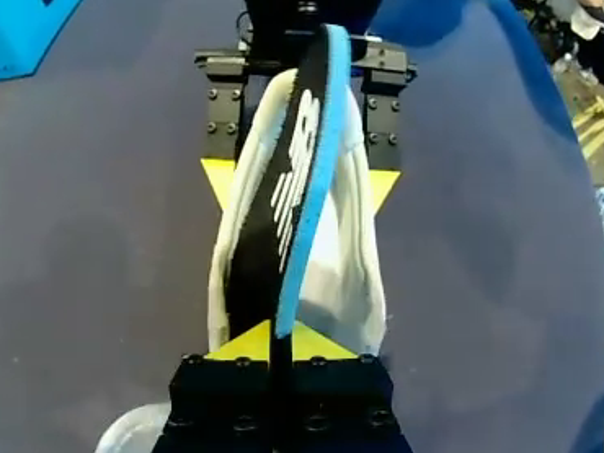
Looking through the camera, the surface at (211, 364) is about 0.09m away.
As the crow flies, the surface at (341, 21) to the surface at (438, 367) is 0.23m.
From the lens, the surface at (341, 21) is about 0.15m away.
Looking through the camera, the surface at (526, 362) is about 0.22m away.
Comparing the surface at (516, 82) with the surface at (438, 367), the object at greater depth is the surface at (516, 82).
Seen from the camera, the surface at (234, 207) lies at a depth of 0.15m.
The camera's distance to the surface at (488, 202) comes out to 0.26m.
